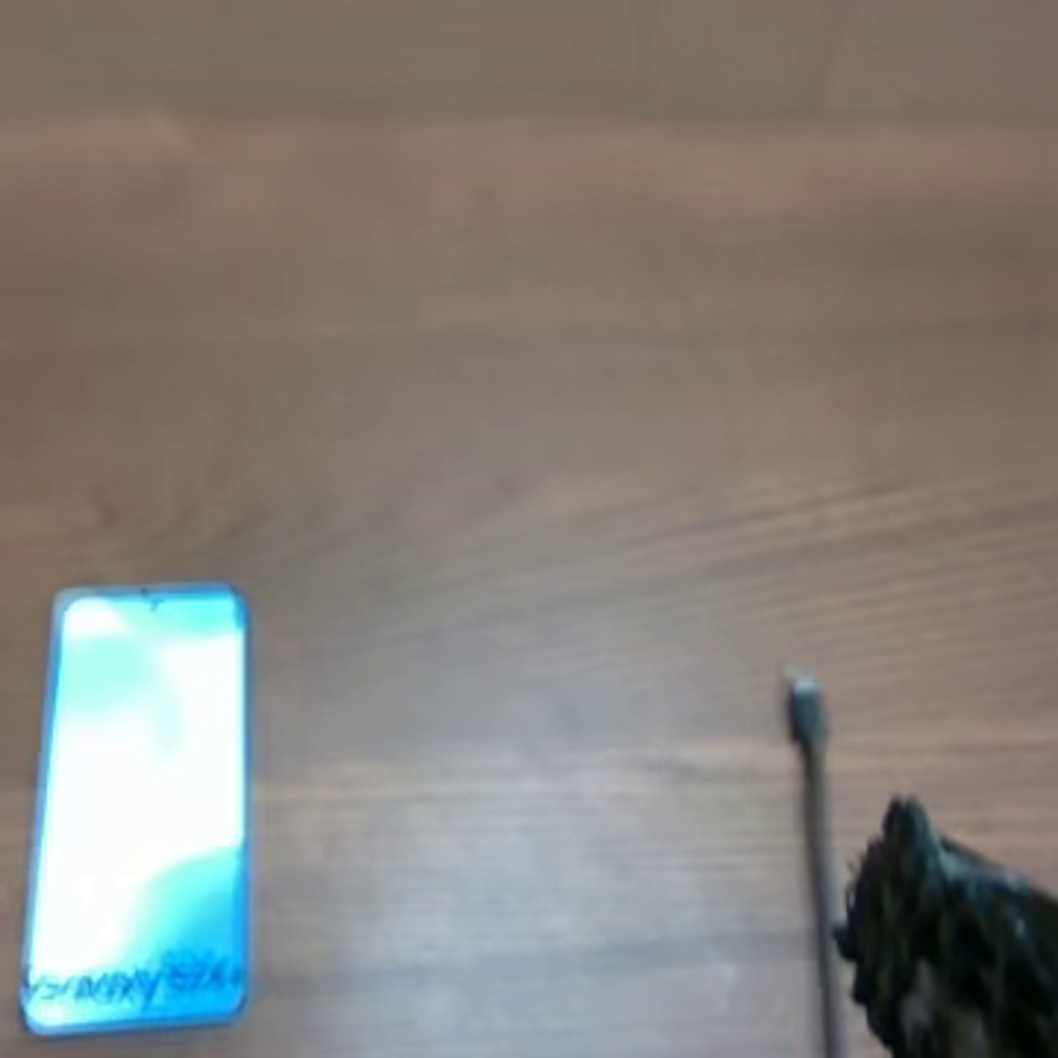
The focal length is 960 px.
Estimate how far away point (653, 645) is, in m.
0.406
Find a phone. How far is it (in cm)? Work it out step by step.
Pixel: (139, 841)
Edge pixels: (39, 809), (248, 809)
Size in the image = 248 - 39 = 209 px
Real size ≈ 7.7 cm
Depth = focal length · real size / size in the image = 960 · 7.7 / 209 = 35.4 cm
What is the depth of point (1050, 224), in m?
0.547
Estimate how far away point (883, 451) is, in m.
0.463
